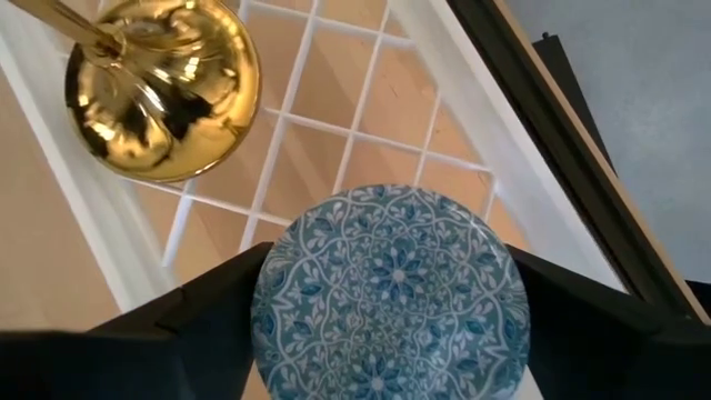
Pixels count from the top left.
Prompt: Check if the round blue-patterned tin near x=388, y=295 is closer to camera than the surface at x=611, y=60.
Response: Yes

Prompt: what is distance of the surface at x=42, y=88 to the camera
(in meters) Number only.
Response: 0.122

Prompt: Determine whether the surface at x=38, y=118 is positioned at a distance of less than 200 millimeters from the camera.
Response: Yes

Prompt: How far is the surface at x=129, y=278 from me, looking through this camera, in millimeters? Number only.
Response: 116

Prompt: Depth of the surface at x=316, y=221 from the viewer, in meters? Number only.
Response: 0.084

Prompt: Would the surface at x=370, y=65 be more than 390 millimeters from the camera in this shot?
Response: No

